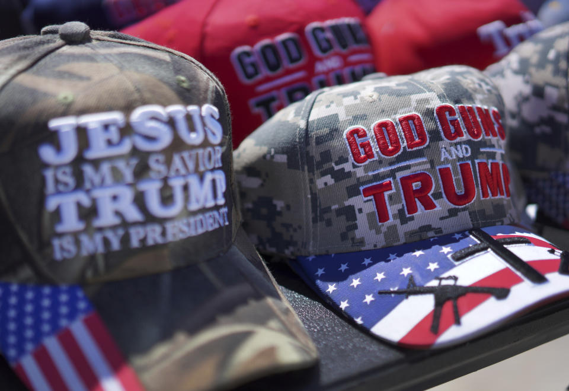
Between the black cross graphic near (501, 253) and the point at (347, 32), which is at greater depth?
point at (347, 32)
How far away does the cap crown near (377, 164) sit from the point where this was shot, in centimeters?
43.5
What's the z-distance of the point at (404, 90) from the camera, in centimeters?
45.7
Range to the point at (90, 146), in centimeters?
35.8
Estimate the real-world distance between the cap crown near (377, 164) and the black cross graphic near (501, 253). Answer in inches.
3.6
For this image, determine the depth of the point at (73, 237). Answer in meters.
0.359
